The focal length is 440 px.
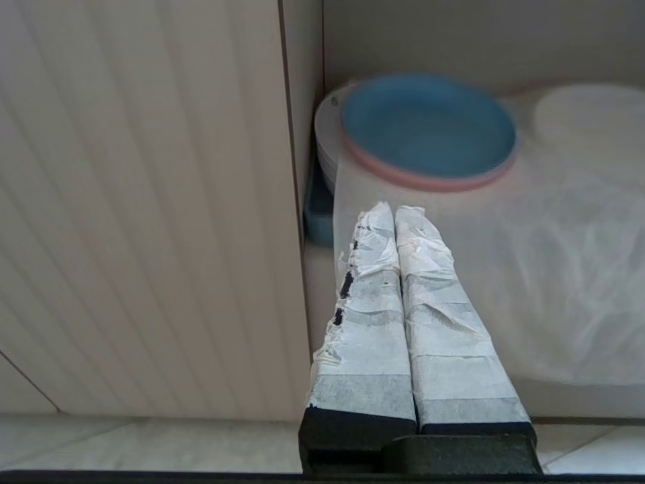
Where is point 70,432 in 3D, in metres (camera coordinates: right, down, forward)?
(-0.386, 0.293, 0.700)

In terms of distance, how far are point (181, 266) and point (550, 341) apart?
414 millimetres

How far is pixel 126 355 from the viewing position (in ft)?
1.799

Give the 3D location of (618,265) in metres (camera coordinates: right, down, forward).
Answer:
(0.304, 0.024, 0.428)

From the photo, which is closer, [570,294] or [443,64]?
[570,294]

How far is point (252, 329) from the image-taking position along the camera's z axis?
0.500 m

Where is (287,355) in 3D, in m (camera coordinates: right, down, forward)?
(-0.041, 0.137, 0.532)

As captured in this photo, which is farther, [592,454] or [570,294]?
[592,454]

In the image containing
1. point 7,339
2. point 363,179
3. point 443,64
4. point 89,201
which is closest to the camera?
point 89,201

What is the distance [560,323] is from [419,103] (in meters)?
0.304

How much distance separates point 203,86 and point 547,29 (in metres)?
0.529

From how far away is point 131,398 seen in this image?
629 millimetres

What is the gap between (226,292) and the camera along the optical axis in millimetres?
457

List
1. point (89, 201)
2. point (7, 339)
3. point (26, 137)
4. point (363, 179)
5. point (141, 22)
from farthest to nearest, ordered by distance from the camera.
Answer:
1. point (7, 339)
2. point (363, 179)
3. point (89, 201)
4. point (26, 137)
5. point (141, 22)

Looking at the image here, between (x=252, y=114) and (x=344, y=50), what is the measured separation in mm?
396

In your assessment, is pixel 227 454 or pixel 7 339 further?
pixel 227 454

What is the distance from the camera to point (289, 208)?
0.375m

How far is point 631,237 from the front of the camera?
0.416m

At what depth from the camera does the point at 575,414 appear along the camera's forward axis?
2.145 feet

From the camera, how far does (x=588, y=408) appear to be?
0.631 metres

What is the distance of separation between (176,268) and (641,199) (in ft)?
1.546

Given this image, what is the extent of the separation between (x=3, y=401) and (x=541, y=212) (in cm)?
75.6

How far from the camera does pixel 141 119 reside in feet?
1.072
